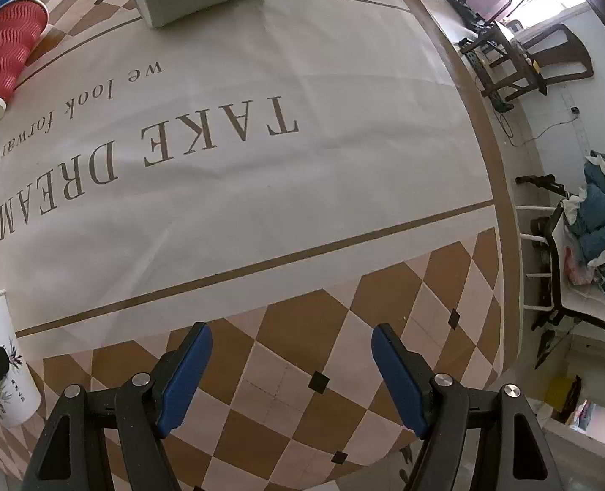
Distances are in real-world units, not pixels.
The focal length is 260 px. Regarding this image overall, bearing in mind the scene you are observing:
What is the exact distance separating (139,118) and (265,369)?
181 mm

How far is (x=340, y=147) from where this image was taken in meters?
0.160

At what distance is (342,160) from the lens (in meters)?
0.160

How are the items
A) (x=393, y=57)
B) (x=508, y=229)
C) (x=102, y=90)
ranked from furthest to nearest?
(x=508, y=229), (x=393, y=57), (x=102, y=90)

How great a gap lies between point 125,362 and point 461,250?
26.0cm

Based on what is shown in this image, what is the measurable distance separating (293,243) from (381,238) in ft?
0.194

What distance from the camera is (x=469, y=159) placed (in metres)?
0.191

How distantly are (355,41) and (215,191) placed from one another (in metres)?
0.172

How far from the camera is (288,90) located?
0.152 meters

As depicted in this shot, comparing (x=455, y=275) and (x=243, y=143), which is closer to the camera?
(x=243, y=143)

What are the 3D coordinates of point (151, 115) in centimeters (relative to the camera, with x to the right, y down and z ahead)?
(-9.5, -8.4, 13.1)

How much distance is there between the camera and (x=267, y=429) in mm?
147

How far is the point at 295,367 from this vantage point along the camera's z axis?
0.152m

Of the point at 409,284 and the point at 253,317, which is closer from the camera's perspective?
the point at 253,317

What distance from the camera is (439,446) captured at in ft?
0.132

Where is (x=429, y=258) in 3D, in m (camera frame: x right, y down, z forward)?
(0.093, 0.009, 0.177)

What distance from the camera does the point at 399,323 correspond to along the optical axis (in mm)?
170
